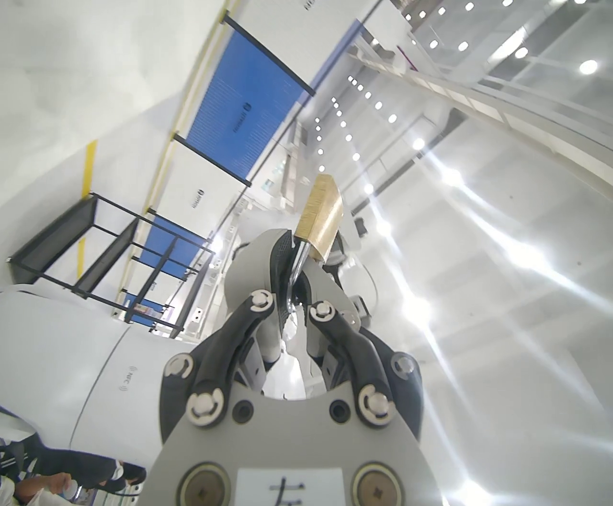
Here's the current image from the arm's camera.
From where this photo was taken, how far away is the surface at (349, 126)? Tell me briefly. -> Looks like 7.73 m.
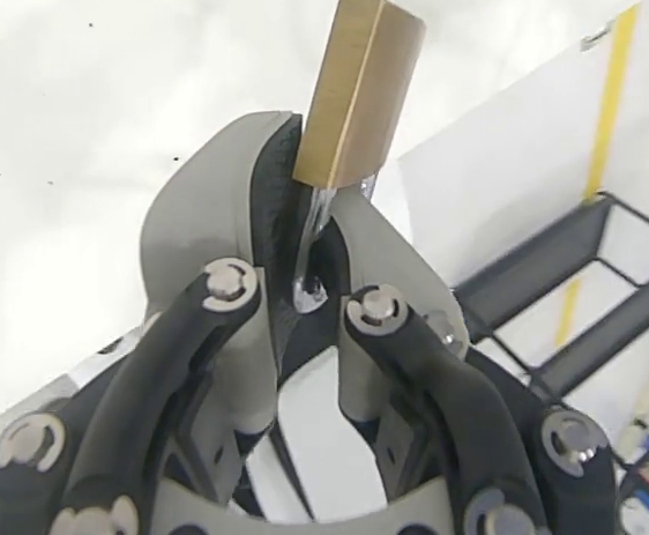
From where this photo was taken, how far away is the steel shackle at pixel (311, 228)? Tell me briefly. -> Looks like 0.11 m.
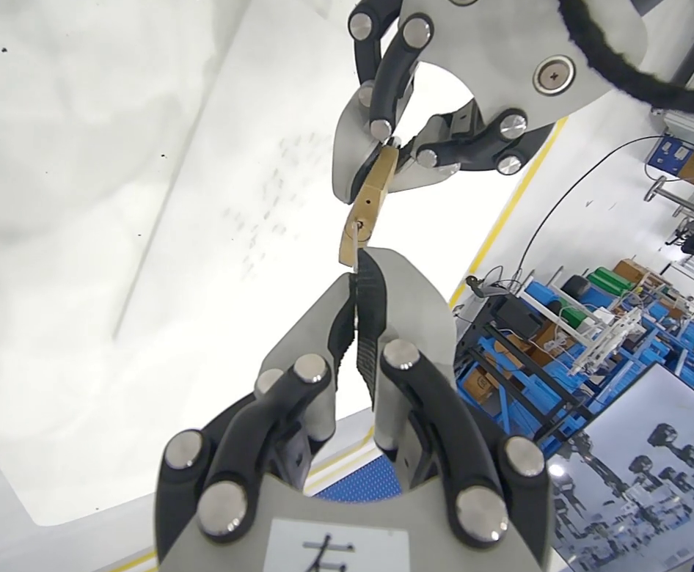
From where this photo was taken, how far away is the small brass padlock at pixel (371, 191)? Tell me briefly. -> Looks like 0.14 m.
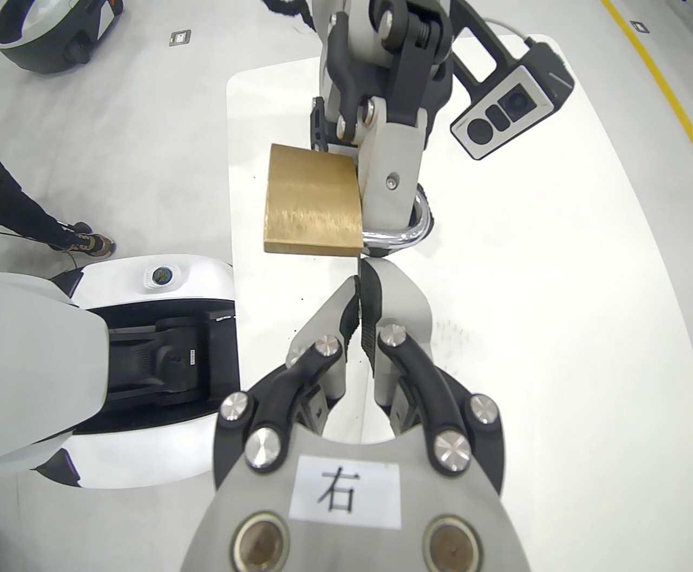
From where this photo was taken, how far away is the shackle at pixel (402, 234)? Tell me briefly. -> Looks like 0.10 m.
